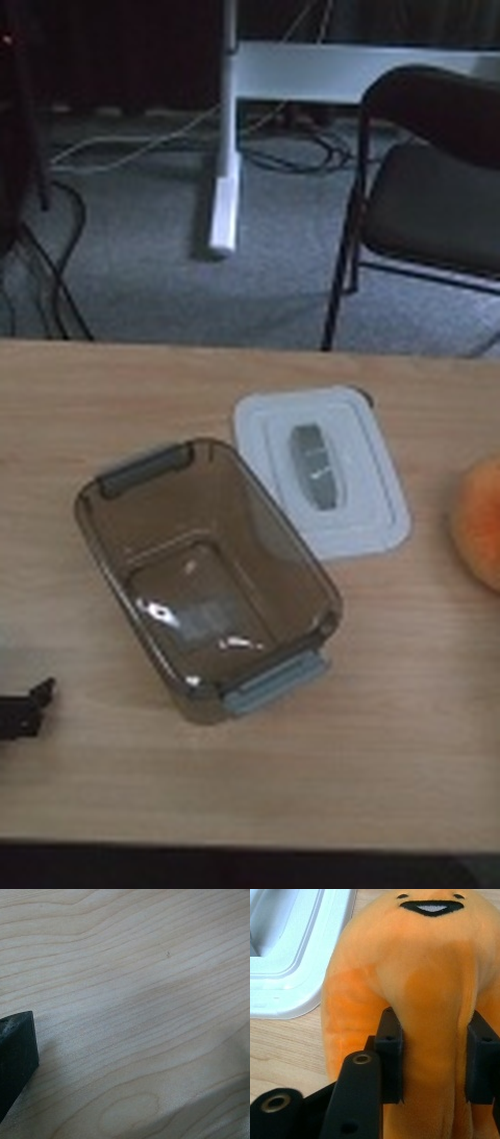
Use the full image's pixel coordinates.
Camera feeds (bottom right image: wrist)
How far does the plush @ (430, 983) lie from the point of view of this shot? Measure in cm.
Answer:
8.1 cm
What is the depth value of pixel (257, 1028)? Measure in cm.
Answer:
21.5 cm
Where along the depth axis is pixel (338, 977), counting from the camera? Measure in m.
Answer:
0.102 m
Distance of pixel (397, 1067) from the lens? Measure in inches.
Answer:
3.1 in
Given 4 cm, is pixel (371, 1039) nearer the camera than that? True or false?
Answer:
false
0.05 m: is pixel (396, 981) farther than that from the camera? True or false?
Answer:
true
